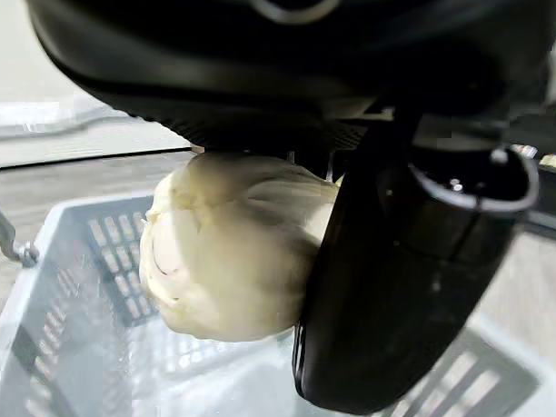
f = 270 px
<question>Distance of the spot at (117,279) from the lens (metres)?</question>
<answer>approx. 0.348 metres</answer>
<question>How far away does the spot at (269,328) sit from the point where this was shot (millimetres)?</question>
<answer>approx. 83 millimetres</answer>
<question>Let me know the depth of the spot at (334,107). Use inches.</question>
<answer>approx. 2.3 inches</answer>
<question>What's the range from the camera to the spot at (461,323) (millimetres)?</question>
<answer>approx. 62 millimetres</answer>
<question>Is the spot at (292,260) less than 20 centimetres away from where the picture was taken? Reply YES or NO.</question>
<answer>YES</answer>
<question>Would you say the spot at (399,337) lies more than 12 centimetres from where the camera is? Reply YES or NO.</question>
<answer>NO</answer>
